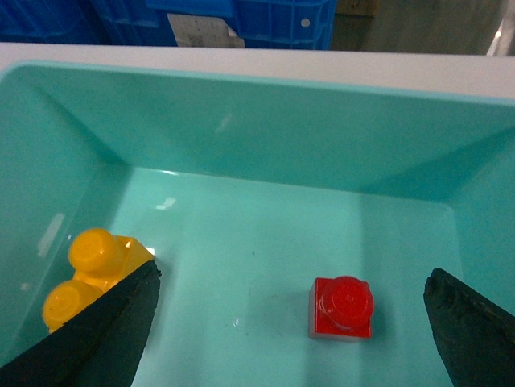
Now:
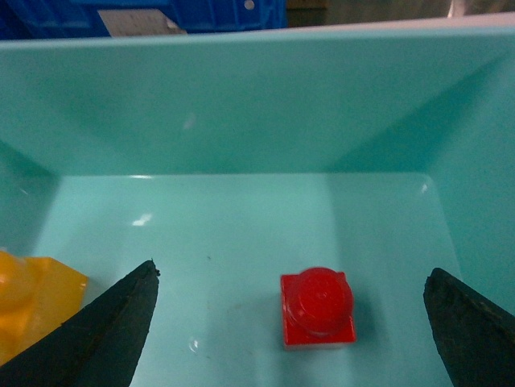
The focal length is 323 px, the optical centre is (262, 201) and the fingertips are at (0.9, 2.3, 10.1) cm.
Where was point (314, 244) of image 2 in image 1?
[343, 253]
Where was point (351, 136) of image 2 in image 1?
[385, 167]
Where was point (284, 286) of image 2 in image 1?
[318, 287]
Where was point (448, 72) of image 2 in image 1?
[477, 130]
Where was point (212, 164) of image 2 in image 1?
[260, 173]
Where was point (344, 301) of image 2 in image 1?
[366, 305]
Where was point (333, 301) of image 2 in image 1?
[358, 304]
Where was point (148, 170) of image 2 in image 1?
[206, 171]
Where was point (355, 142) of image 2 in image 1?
[388, 172]
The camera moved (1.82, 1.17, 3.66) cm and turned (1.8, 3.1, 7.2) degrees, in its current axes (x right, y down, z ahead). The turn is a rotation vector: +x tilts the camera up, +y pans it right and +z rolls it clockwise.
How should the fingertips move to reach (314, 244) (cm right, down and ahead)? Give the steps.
Match in image 1: (343, 253)
Lens distortion: small
Corrected for the turn = (343, 253) rotated by (-1.8, -3.1, -7.2) degrees = (331, 253)
Disparity in x = 331 - 314 = 17 px
Pixels from centre = 331 - 262 = 69 px
Depth = (focal length * move right - pixels from centre * move ahead) / disparity = (323 * 1.82 - 69 * 3.66) / 17 = (587.86 - 252.54) / 17 = 335.32 / 17 = 19.7 cm
Right of the camera = (x - centre x) * depth / focal length = (314 - 262) * 19.7 / 323 = 3.2 cm
Down from the camera = (y - centre y) * depth / focal length = (244 - 201) * 19.7 / 323 = 2.6 cm
Offset = (right, down, depth) - fingertips = (3.2, 2.6, 19.7) - (0.9, 2.3, 10.1) = (2.3, 0.3, 9.6) cm
Would the fingertips close on that exact spot? no
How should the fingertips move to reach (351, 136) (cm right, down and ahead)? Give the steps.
Match in image 1: (385, 167)
Lens distortion: small
Corrected for the turn = (385, 167) rotated by (-1.8, -3.1, -7.2) degrees = (361, 164)
Disparity in y = 164 - 136 = 28 px
Pixels from centre = 164 - 201 = -37 px
Depth = (focal length * move down - pixels from centre * move ahead) / disparity = (323 * 1.17 - (-37) * 3.66) / 28 = (377.91 - (-135.42)) / 28 = 513.33 / 28 = 18.3 cm
Right of the camera = (x - centre x) * depth / focal length = (351 - 262) * 18.3 / 323 = 5.0 cm
Down from the camera = (y - centre y) * depth / focal length = (136 - 201) * 18.3 / 323 = -3.7 cm
Offset = (right, down, depth) - fingertips = (5.0, -3.7, 18.3) - (0.9, 2.3, 10.1) = (4.1, -6.0, 8.2) cm
Would the fingertips close on that exact spot? no
